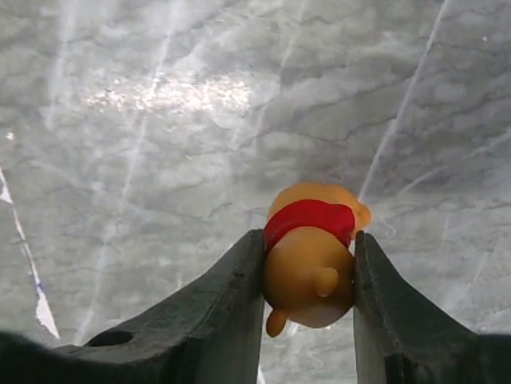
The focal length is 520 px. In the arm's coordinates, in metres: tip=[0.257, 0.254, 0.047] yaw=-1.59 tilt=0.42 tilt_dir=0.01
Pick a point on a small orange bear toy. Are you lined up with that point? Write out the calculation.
Small orange bear toy: at (315, 217)
Going straight down, the gripper lands at: (309, 245)
Offset right in the image ≈ 0.002 m
Offset up in the image ≈ 0.010 m
Image right, in the arm's axes = (cos(yaw), sin(yaw)) = (cos(-1.59), sin(-1.59)) = (-0.019, -1.000)
Image up, in the arm's axes = (-sin(yaw), cos(yaw)) = (1.000, -0.019)
Move = offset right * image right + offset up * image up = 0.002 * (-0.019, -1.000) + 0.010 * (1.000, -0.019) = (0.010, -0.002) m
New position = tip + move = (0.257, 0.254) + (0.010, -0.002) = (0.267, 0.252) m
Distance to move = sqrt(0.010^2 + (-0.002)^2) = 0.010 m
Lined up (within 0.02 m)? 0.010 < 0.02, so yes
